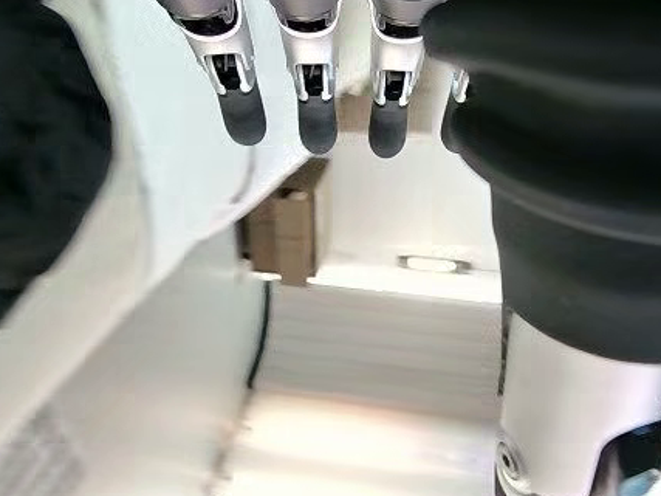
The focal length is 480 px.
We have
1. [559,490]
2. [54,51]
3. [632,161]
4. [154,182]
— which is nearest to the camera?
[632,161]

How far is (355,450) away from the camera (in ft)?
7.758

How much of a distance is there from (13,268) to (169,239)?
0.310m

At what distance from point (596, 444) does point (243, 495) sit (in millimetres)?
2445

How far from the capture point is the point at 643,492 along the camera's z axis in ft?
0.237

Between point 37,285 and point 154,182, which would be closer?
point 37,285

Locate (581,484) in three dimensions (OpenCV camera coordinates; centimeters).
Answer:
(3.8, 3.5, 7.1)

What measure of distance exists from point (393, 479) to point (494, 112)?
248.3 centimetres

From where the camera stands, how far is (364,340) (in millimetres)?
2705

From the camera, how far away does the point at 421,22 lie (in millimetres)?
64

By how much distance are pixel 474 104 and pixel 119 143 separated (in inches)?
20.92

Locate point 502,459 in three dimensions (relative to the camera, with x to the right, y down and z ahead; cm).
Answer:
(2.9, 3.6, 8.2)

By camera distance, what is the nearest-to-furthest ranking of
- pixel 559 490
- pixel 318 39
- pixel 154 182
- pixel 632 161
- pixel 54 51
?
pixel 632 161
pixel 559 490
pixel 318 39
pixel 54 51
pixel 154 182

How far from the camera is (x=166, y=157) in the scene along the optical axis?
0.632 meters

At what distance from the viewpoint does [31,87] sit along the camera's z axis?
365 millimetres

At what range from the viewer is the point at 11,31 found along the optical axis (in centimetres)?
34.5

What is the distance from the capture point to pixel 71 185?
1.300ft

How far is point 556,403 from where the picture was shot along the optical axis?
0.219ft

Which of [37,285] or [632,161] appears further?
[37,285]

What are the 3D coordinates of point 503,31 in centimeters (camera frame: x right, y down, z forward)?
(1.9, -2.3, 5.2)

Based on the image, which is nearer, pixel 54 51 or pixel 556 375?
pixel 556 375

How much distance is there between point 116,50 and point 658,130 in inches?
22.06

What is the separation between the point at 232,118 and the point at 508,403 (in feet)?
0.426
